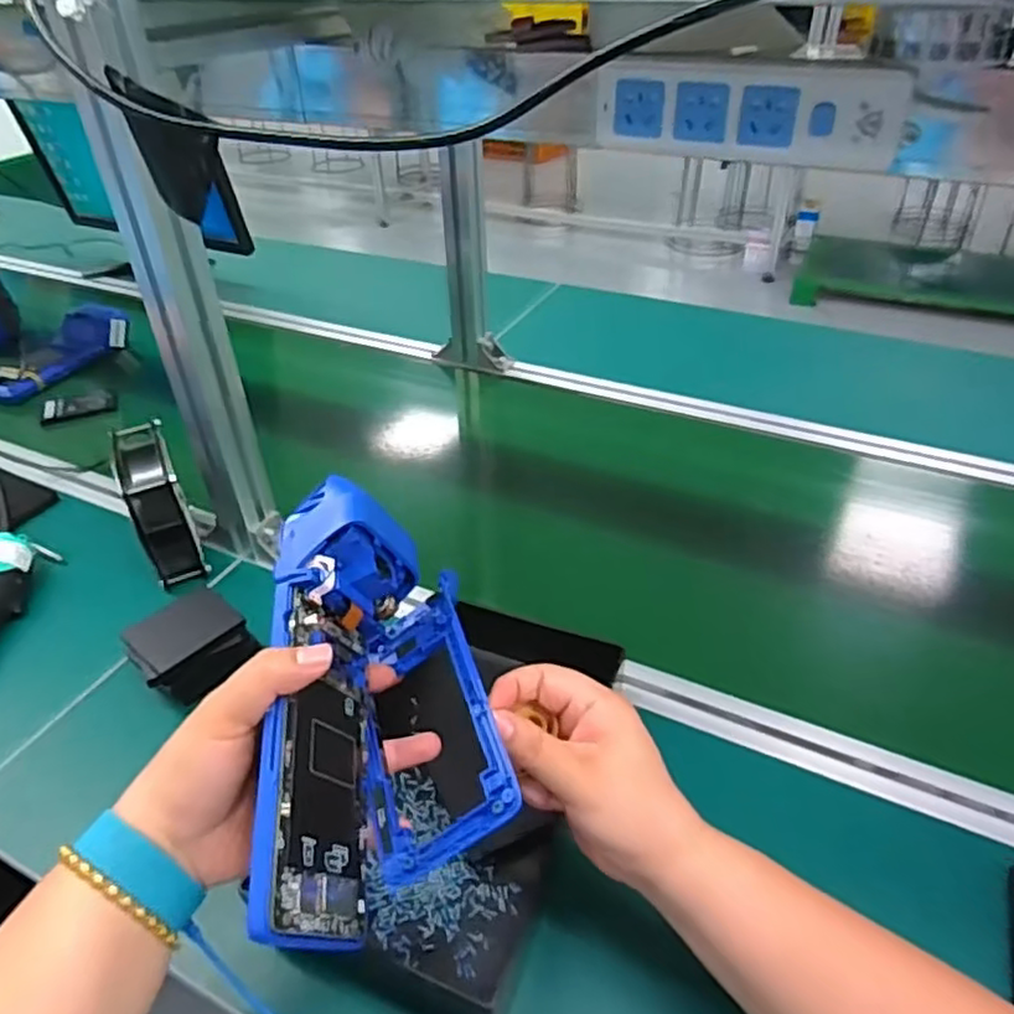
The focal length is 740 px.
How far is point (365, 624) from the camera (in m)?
0.342
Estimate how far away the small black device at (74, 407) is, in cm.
98.2
